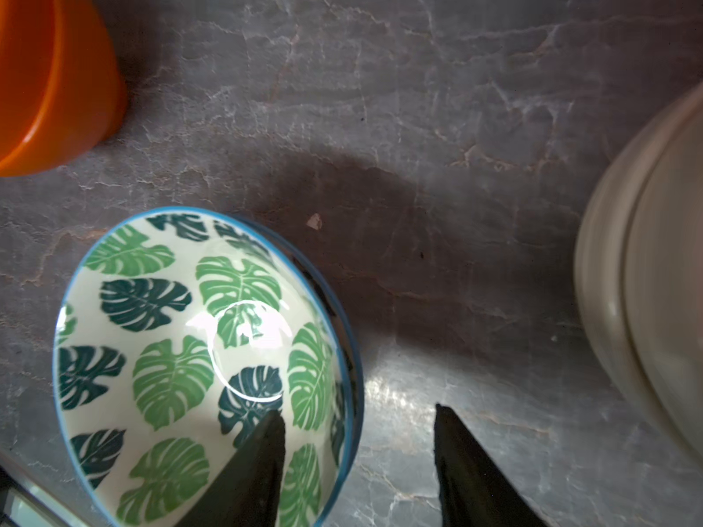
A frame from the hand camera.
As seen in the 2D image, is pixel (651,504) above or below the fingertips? Below.
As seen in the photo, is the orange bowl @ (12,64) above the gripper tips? Yes.
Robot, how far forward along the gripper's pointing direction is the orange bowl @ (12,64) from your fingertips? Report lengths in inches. 2.7 inches.
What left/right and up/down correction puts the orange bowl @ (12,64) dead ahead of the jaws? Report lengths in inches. Left 5.2 inches, up 3.9 inches.
